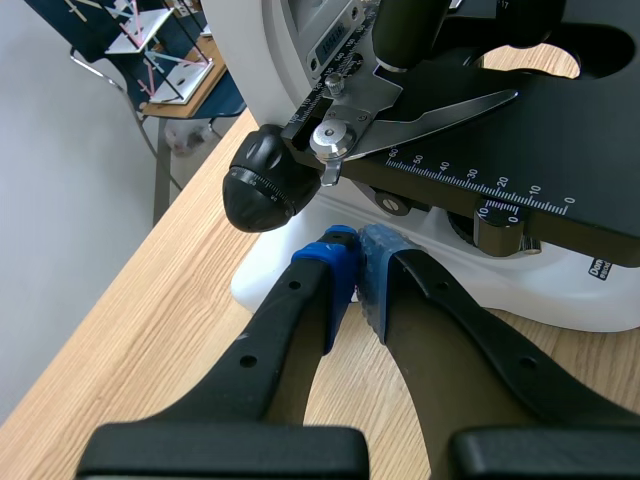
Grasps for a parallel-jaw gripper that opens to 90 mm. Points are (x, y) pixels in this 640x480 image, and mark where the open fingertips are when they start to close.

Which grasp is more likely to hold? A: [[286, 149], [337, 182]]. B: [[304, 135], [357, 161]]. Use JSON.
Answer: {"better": "B", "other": "slips"}

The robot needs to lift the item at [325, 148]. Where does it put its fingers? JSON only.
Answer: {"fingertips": [[307, 129], [358, 162]]}

